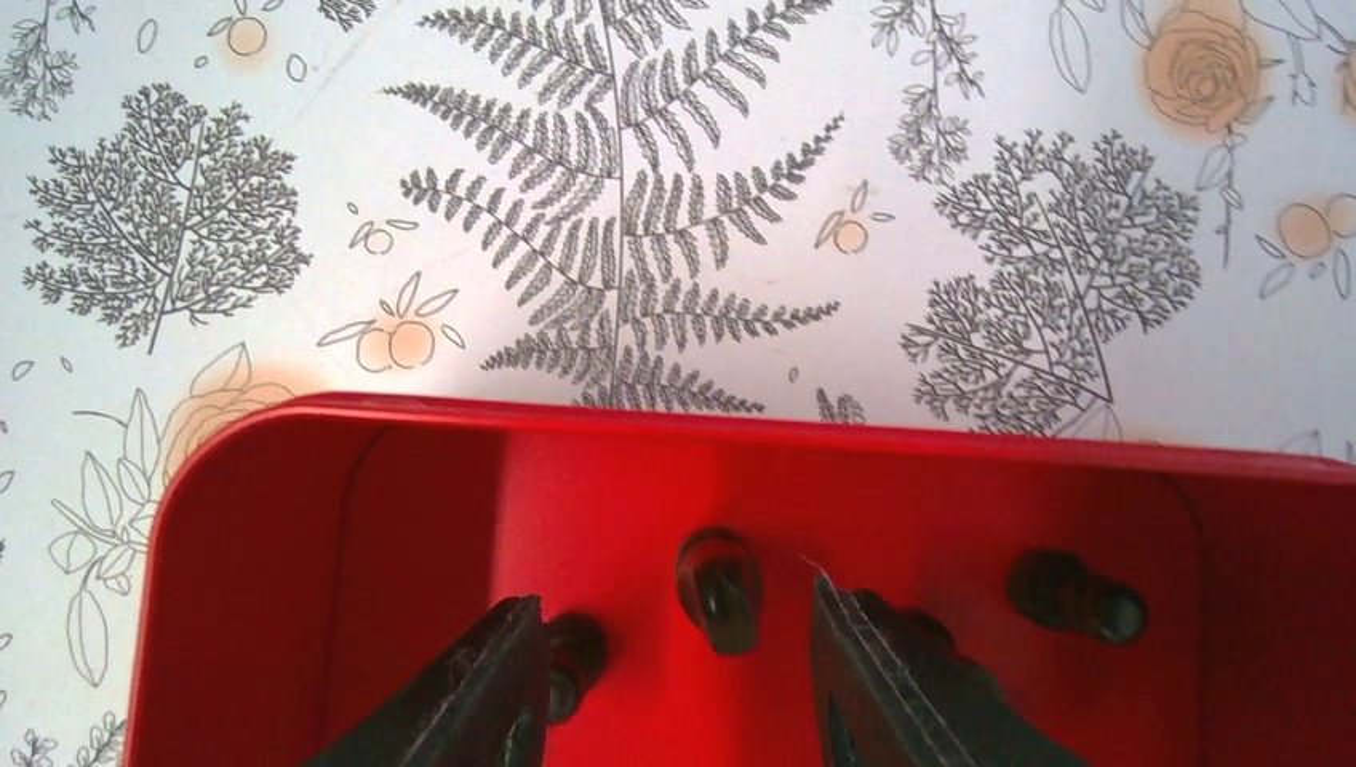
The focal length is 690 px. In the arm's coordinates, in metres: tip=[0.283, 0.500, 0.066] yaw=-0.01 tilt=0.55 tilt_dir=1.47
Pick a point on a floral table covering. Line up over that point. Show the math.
Floral table covering: at (953, 214)
Where the gripper would land: (689, 605)
Error right in the image ≈ 0.060 m
Error up in the image ≈ 0.079 m
Image right, in the arm's axes = (cos(yaw), sin(yaw)) = (cos(-0.01), sin(-0.01)) = (1.000, -0.010)
Image up, in the arm's axes = (-sin(yaw), cos(yaw)) = (0.010, 1.000)
Move = error right × image right + error up × image up = 0.060 × (1.000, -0.010) + 0.079 × (0.010, 1.000) = (0.061, 0.078) m
New position = tip + move = (0.283, 0.500) + (0.061, 0.078) = (0.344, 0.578) m
Distance to move = √(0.061² + 0.078²) = 0.099 m
Lined up before the move (within 0.02 m)? 0.099 ≥ 0.02, so no
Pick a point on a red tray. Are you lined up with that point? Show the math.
Red tray: at (370, 512)
Where the gripper would land: (689, 605)
Error right in the image ≈ -0.068 m
Error up in the image ≈ 0.013 m
Image right, in the arm's axes = (cos(yaw), sin(yaw)) = (cos(-0.01), sin(-0.01)) = (1.000, -0.010)
Image up, in the arm's axes = (-sin(yaw), cos(yaw)) = (0.010, 1.000)
Move = error right × image right + error up × image up = -0.068 × (1.000, -0.010) + 0.013 × (0.010, 1.000) = (-0.068, 0.014) m
New position = tip + move = (0.283, 0.500) + (-0.068, 0.014) = (0.215, 0.514) m
Distance to move = √((-0.068)² + 0.014²) = 0.069 m
Lined up (within 0.02 m)? 0.069 ≥ 0.02, so no
